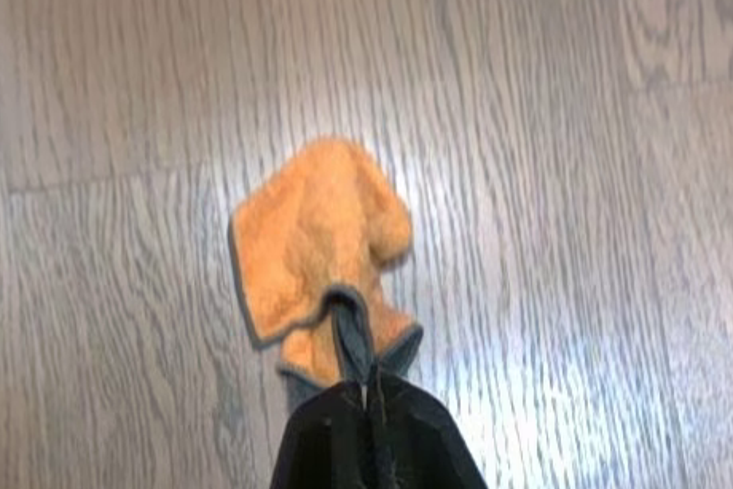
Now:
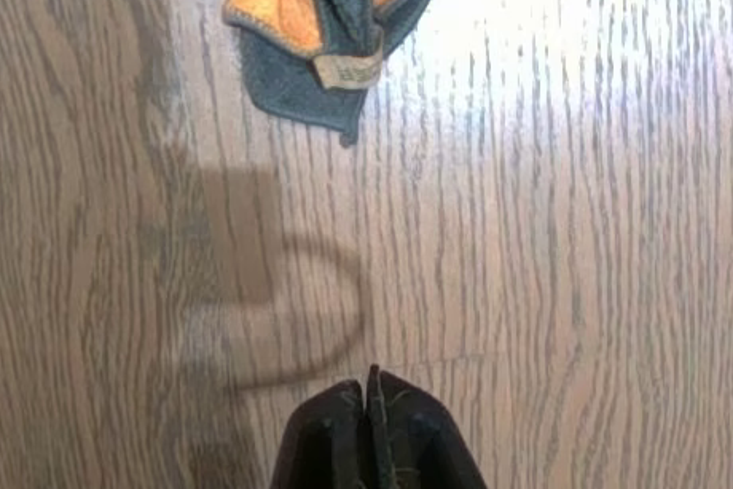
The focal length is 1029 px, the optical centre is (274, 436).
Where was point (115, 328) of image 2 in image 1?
out of view
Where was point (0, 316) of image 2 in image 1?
out of view
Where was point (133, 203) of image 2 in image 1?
out of view
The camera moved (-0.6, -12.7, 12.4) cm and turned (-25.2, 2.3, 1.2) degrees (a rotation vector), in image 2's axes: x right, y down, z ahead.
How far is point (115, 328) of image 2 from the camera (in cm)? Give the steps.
Match in image 1: out of view, so can't triangulate
Depth ≈ 46.7 cm
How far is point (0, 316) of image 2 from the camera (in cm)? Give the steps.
Match in image 1: out of view, so can't triangulate
Depth ≈ 46.5 cm
